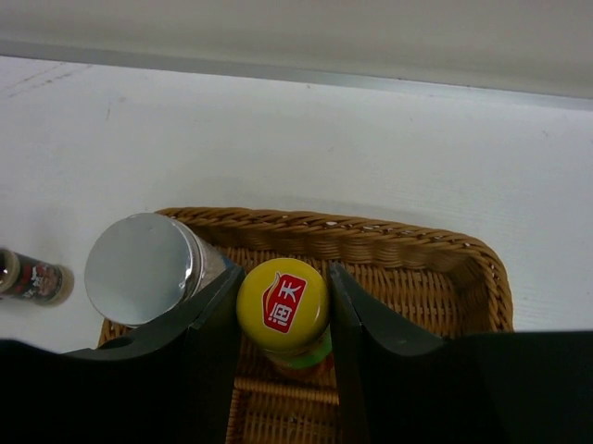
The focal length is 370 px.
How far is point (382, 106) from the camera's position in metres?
0.390

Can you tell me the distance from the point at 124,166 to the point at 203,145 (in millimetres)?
87

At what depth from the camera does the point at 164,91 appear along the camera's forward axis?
0.416 meters

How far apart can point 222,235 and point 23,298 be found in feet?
0.576

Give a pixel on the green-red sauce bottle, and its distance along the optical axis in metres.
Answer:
[282, 304], 0.128 metres

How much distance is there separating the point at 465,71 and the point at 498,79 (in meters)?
0.036

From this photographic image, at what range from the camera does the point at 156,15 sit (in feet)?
1.286

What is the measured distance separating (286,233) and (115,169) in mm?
217

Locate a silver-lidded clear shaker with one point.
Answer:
(144,268)

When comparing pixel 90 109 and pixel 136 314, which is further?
pixel 90 109

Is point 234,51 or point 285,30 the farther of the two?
point 234,51

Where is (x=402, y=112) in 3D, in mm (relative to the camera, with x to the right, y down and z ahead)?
(111, -120, 386)

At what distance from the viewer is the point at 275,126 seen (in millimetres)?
390

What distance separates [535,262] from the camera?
12.81 inches

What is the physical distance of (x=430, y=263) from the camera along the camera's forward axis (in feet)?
0.995

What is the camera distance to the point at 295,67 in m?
0.425

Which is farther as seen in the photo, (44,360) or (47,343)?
(47,343)

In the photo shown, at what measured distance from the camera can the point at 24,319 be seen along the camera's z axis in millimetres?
338

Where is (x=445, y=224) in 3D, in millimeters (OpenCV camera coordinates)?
(138, -1, 342)
